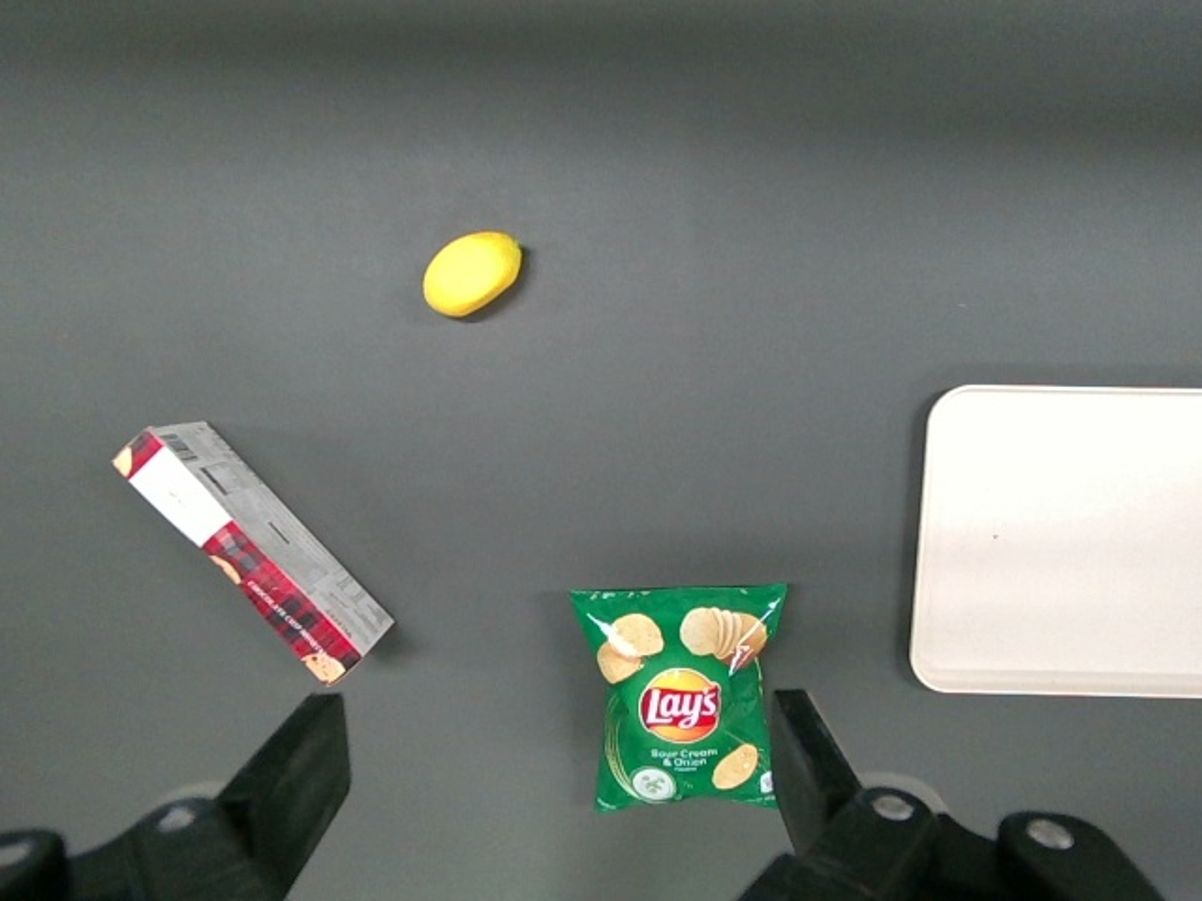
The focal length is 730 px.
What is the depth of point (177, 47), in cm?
55.9
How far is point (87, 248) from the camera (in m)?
0.584
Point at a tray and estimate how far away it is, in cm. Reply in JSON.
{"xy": [1071, 545], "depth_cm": 61.0}
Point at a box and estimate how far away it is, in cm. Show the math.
Position in the image: (254, 549)
Endpoints: (145, 428), (363, 656)
Span in pixels = √((363 − 145)² + (656 − 428)²) = 315 px
True span ≈ 23.0 cm
Depth = focal length × true span ÷ span in pixels = 730 × 23.0 ÷ 315 = 53.3 cm
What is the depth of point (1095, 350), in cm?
59.0
